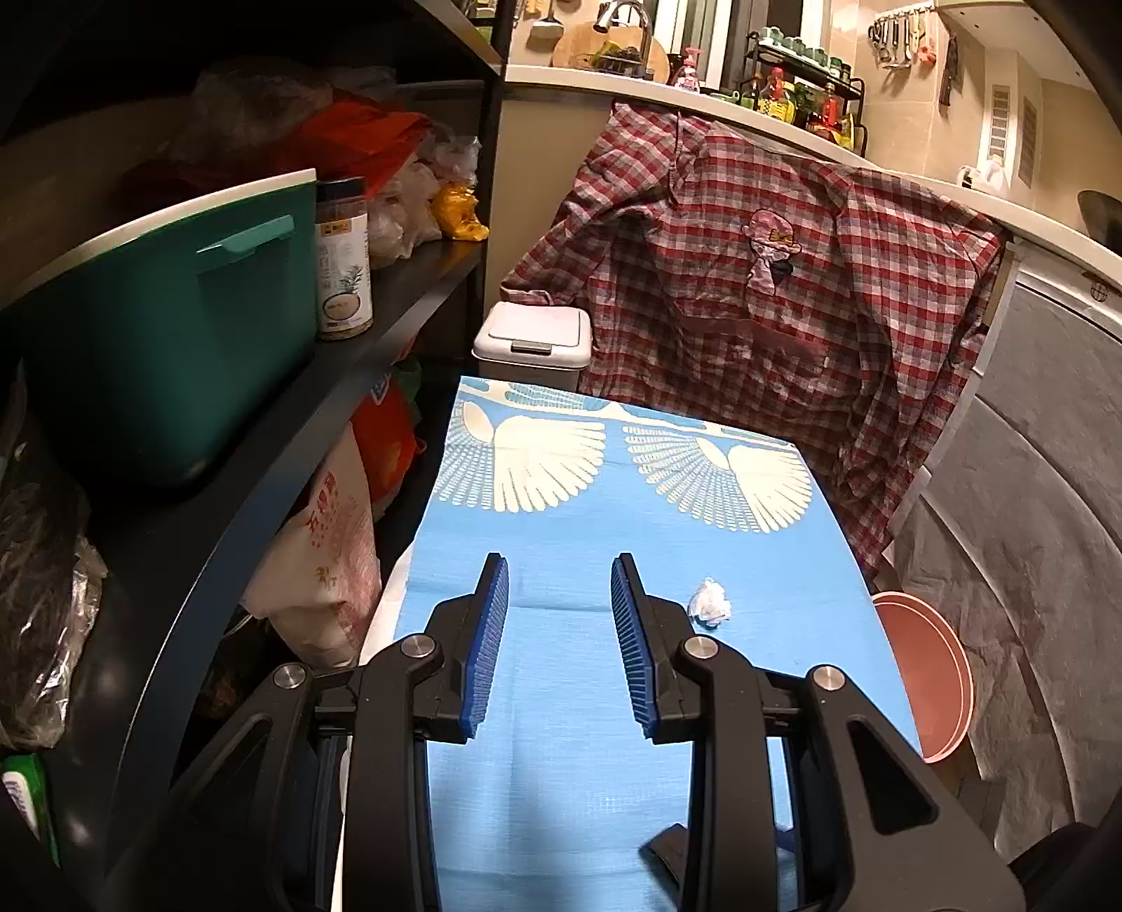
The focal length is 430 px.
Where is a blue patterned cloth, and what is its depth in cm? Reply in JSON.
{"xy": [547, 809], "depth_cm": 20.9}
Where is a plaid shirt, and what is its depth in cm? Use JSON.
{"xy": [808, 302], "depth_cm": 63.2}
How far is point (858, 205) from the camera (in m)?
0.478
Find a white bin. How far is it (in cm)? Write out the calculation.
Position in the image: (524, 343)
Endpoints: (478, 334), (591, 352)
Apparent size = sqrt((591 - 478)^2 + (352 - 334)^2) = 114 px
Real size: about 18.6 cm
Depth = focal length * real size / apparent size = 430 * 18.6 / 114 = 70.2 cm
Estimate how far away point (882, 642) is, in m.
0.316
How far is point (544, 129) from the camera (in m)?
0.619
